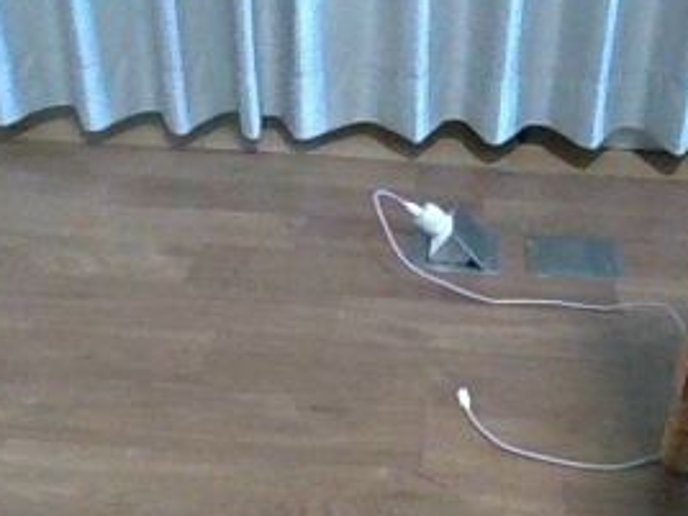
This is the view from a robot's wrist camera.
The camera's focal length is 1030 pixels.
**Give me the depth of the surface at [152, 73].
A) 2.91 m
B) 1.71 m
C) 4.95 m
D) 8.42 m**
B

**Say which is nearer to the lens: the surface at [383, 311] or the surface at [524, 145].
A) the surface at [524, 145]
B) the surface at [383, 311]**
B

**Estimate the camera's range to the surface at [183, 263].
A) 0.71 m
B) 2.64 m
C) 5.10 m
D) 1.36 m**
D

